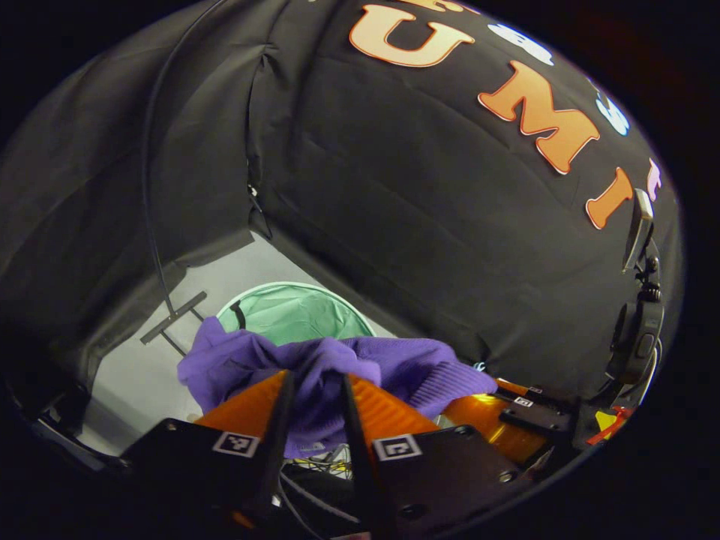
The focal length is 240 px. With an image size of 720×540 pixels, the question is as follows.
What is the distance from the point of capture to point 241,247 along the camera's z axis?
2.977ft

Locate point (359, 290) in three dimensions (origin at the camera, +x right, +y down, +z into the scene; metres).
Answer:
(0.000, 0.105, 1.073)

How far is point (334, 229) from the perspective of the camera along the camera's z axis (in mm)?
894

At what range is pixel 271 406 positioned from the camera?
0.10m

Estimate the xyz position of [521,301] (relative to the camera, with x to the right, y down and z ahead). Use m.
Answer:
(0.669, 0.139, 0.811)

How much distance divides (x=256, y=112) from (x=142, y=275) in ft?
2.47

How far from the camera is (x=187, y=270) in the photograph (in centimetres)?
75.1

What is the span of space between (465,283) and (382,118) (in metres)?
0.70

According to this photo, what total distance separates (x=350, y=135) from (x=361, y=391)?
0.75m

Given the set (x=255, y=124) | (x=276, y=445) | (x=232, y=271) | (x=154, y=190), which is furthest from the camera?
(x=232, y=271)

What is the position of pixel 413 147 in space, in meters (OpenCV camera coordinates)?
(0.170, -0.403, 0.605)

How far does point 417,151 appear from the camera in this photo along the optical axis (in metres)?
0.61

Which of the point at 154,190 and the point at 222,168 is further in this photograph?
the point at 222,168

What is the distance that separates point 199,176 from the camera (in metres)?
0.58

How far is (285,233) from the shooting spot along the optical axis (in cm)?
98.9

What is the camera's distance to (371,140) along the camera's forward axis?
0.63 m

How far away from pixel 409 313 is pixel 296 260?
57.3cm

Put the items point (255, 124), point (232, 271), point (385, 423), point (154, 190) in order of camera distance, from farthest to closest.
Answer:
point (232, 271), point (255, 124), point (154, 190), point (385, 423)

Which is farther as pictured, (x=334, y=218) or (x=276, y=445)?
(x=334, y=218)

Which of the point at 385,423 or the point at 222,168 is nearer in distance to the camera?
the point at 385,423

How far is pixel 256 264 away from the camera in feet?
3.00

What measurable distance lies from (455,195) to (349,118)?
0.41 m

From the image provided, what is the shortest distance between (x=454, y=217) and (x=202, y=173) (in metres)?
0.83
